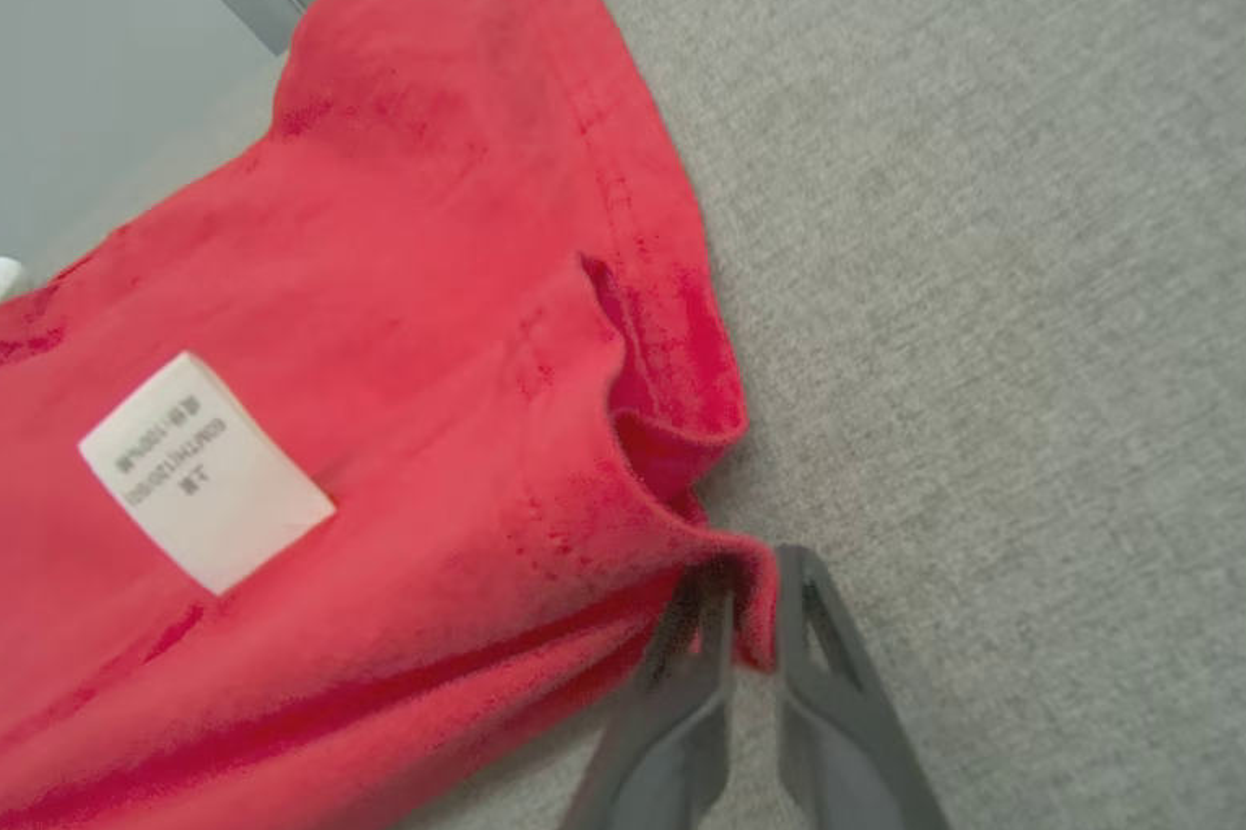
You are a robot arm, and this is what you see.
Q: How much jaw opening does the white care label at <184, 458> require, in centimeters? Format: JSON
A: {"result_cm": 3.1}
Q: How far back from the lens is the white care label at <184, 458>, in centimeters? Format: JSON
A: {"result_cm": 12.2}
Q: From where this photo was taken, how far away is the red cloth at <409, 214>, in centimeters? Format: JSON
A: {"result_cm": 17.5}
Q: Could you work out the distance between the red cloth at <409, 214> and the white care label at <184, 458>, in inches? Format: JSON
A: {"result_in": 3.1}
